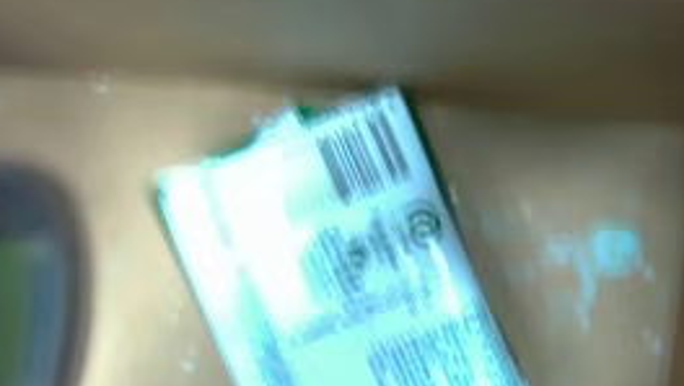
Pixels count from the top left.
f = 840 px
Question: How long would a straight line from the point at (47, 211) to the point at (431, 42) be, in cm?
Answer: I get 10.0 cm.

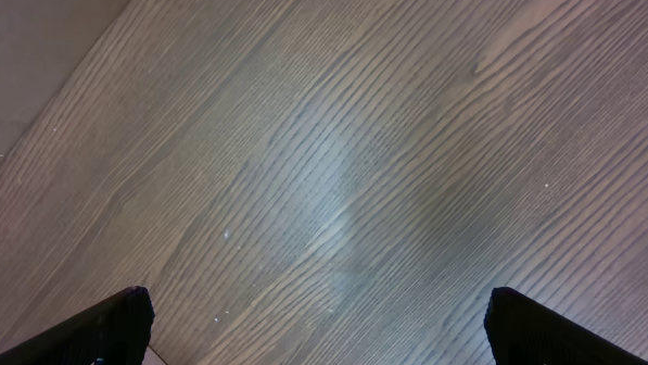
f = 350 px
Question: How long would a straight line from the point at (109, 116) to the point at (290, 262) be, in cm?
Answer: I get 29.6 cm.

